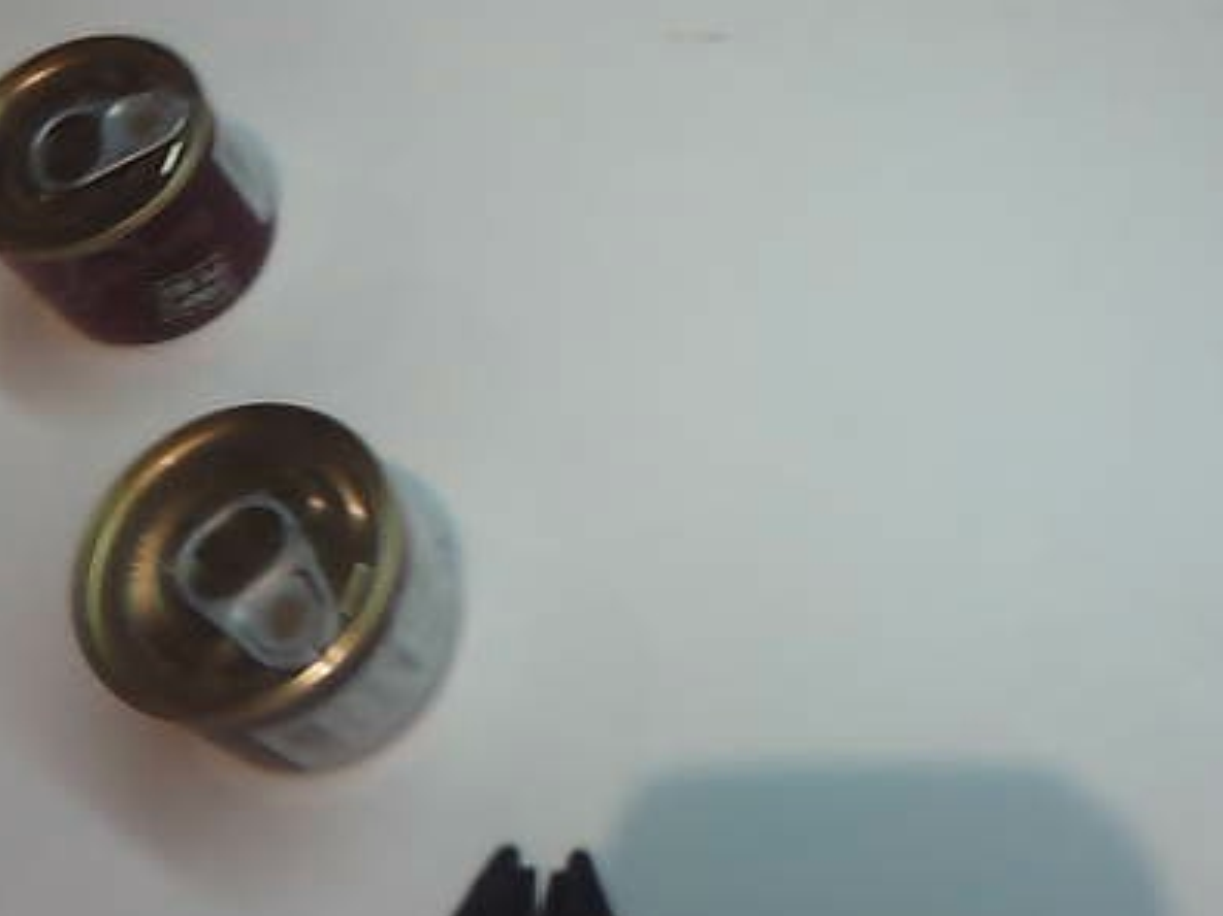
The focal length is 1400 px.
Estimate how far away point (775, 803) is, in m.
0.231
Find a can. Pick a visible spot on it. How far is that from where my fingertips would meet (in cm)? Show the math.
Where the fingertips would meet: pixel (545, 908), depth ≈ 9.6 cm
Can: pixel (91, 165), depth ≈ 27.8 cm
Forward = object depth - fingertip depth = 27.8 - 9.6 = 18.2 cm
Right of the fingertips ≈ -10.6 cm
Down from the fingertips ≈ -7.6 cm
Total distance = sqrt(forward^2 + right^2 + down^2) = sqrt(18.2^2 + (-10.6)^2 + (-7.6)^2) = 22.4 cm
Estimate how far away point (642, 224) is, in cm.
29.4
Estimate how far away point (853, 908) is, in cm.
22.2
